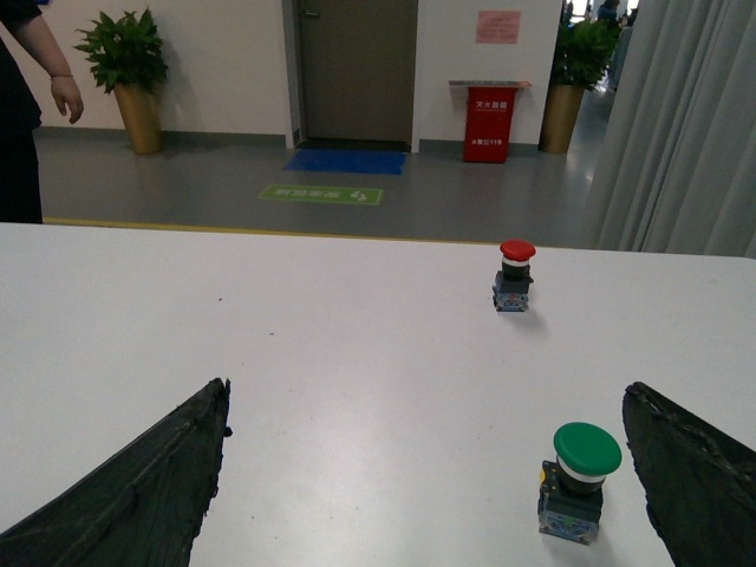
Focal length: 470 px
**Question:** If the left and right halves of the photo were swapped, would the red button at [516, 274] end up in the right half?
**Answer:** no

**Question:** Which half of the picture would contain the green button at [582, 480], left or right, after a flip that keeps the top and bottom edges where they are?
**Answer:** left

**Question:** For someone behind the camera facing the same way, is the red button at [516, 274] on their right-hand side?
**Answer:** yes

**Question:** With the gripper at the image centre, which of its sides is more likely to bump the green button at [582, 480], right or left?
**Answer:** right

